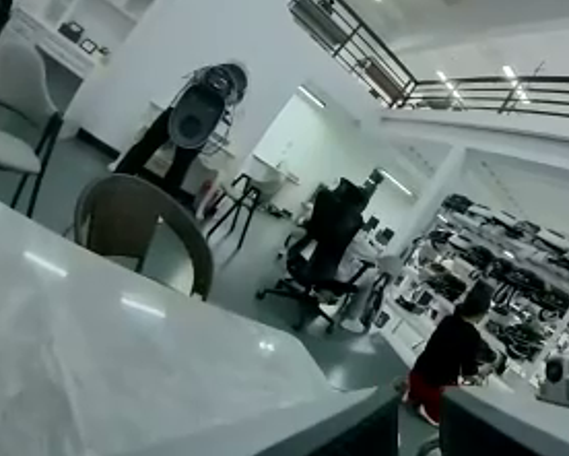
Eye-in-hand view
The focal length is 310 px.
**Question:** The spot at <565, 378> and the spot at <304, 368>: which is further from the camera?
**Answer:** the spot at <304, 368>

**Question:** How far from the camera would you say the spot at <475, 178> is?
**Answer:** ~4.09 m

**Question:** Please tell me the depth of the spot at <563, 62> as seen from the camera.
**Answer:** ~3.63 m

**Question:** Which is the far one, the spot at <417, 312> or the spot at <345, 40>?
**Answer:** the spot at <345, 40>

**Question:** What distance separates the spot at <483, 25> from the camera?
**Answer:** ~4.57 m

